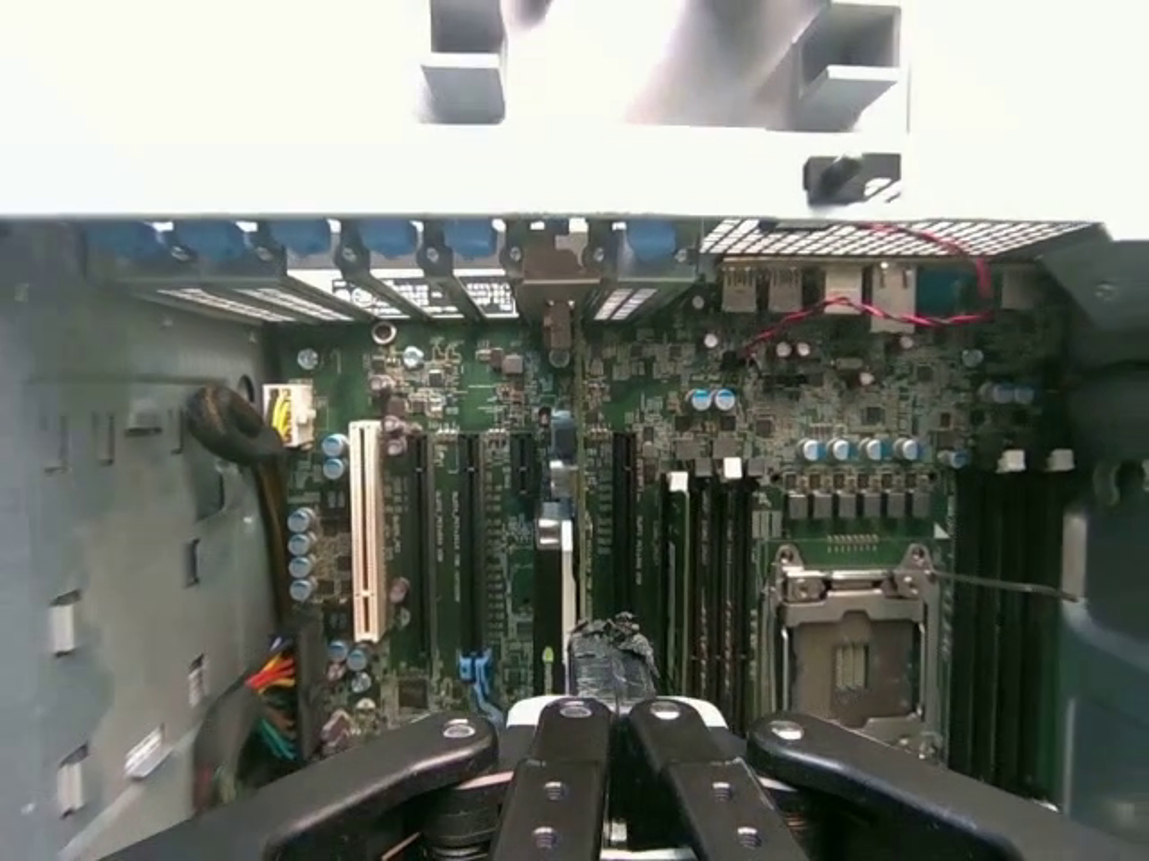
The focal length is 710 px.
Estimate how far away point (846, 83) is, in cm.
26.7
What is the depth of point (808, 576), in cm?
28.9
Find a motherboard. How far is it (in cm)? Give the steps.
Position in the image: (724, 470)
Edge pixels: (290, 505), (958, 511)
Span in pixels = sqrt((958 - 290)^2 + (511 - 505)^2) = 668 px
Physical span: about 27.4 cm
Distance = focal length * physical span / span in pixels = 710 * 27.4 / 668 = 29.1 cm
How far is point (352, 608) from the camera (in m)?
0.283
